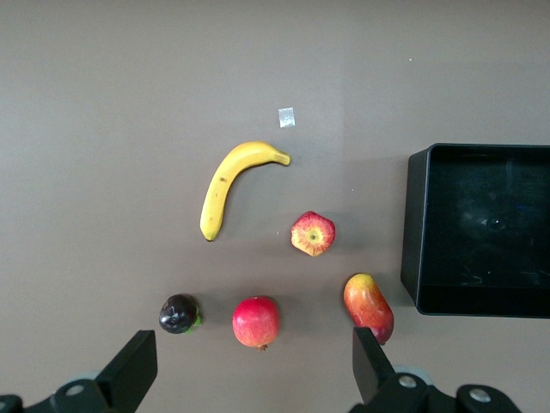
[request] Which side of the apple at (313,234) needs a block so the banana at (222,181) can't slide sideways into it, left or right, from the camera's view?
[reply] left
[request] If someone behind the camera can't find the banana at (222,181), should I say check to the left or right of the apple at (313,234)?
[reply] left
